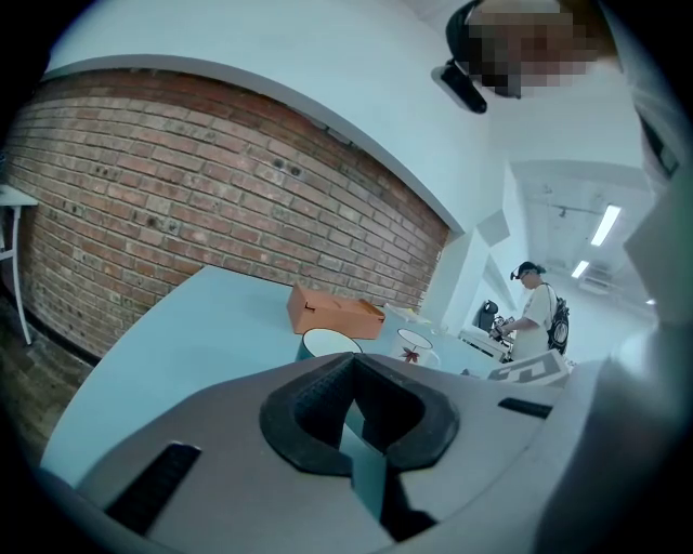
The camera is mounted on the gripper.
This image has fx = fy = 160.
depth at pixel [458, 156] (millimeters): 759
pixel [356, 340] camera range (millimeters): 410
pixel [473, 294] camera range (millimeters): 1097
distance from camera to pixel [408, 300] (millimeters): 1030
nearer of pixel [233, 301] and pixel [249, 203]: pixel [233, 301]
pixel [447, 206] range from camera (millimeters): 794
